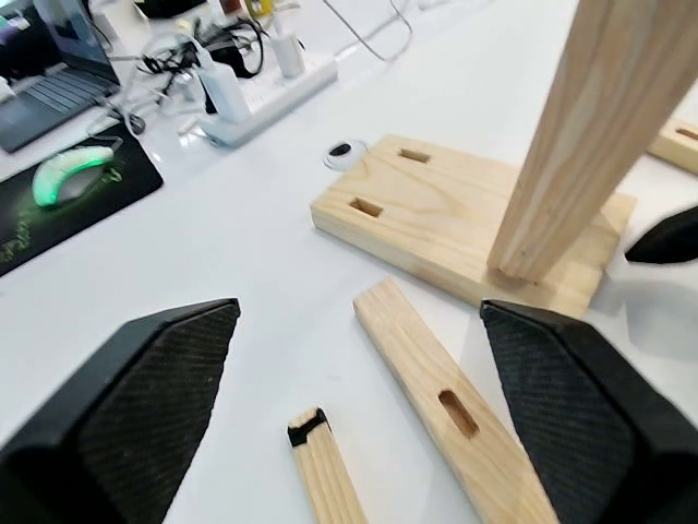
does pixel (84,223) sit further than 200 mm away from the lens yes
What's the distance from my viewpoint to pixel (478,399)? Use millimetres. About 191 mm.
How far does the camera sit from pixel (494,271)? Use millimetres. That's 237 mm.
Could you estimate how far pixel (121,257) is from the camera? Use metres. Roughly 0.364 m.
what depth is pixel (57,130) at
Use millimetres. Pixel (57,130) sits about 621 mm away.
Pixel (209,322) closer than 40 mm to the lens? no
